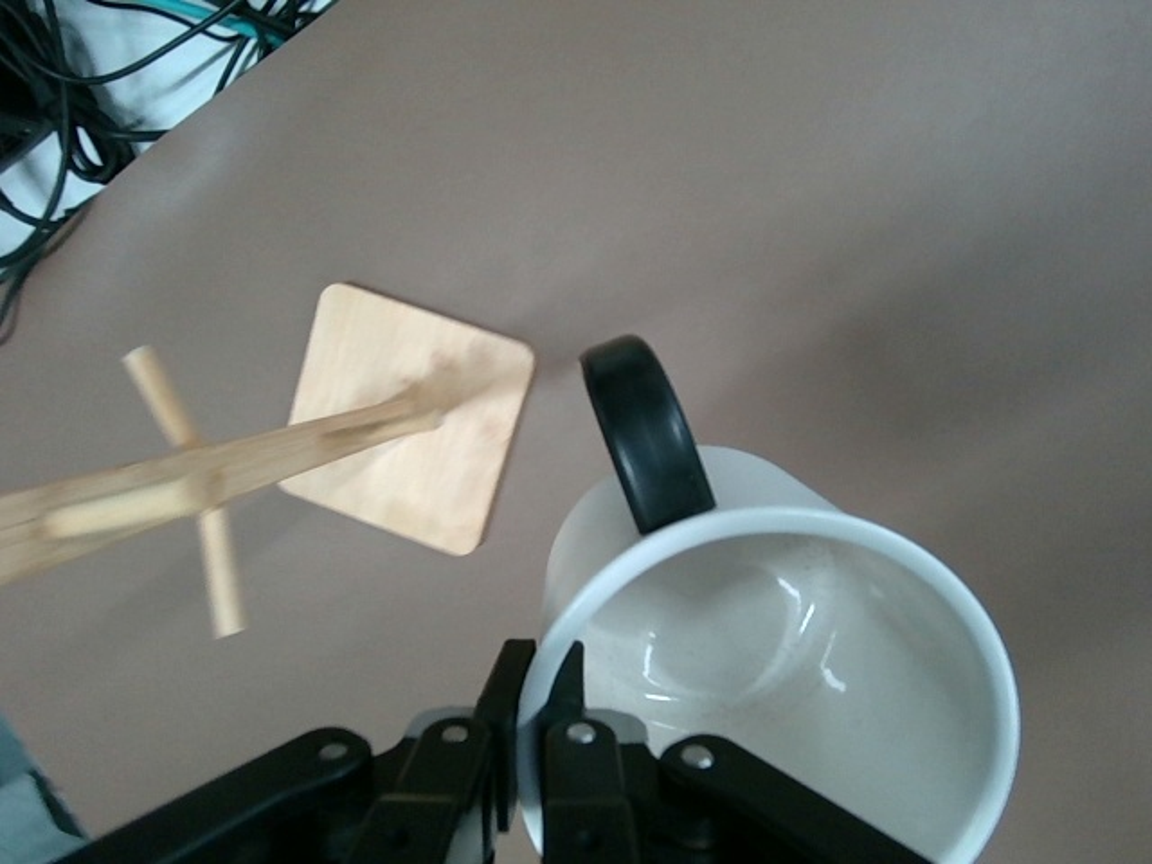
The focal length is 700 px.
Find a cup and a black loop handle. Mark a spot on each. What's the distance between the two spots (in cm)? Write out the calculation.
Cup: pixel (738, 611), depth ≈ 21.4 cm
Black loop handle: pixel (638, 409), depth ≈ 13.3 cm
Difference across the image ≈ 6.9 cm
Depth difference = 21.4 - 13.3 = 8.1 cm
Straight-line distance = √(difference across the image² + depth difference²) = √(6.9² + 8.1²) = 10.6 cm
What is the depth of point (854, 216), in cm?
45.2
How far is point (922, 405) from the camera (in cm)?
46.2
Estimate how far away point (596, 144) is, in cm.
46.8
